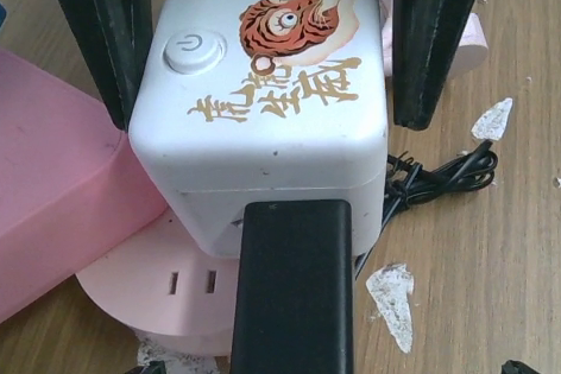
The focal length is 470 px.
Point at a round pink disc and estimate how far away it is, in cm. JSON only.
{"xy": [137, 292], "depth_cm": 15.0}
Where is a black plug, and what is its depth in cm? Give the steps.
Location: (295, 316)
Endpoints: (235, 314), (352, 314)
Span in the image = 352 − 235 = 117 px
Actual span ≈ 2.4 cm
Distance = focal length × actual span / span in the image = 470 × 2.4 / 117 = 9.6 cm
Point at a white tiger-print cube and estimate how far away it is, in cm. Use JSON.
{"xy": [263, 69], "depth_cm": 10.2}
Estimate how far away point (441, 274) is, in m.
0.182
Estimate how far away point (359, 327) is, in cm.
17.4
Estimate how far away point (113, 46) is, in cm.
9.7
